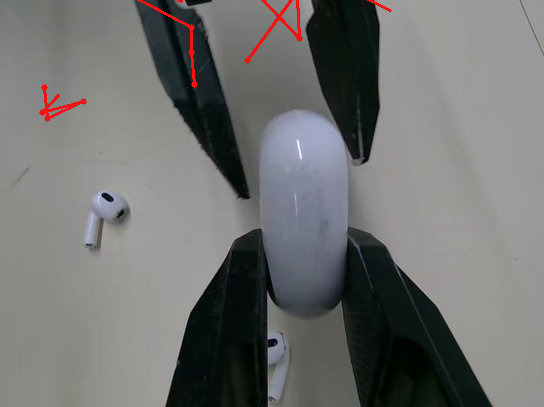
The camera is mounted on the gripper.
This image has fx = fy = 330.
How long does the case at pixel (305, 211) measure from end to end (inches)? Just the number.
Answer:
2.0
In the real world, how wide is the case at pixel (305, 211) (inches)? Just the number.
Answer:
0.8
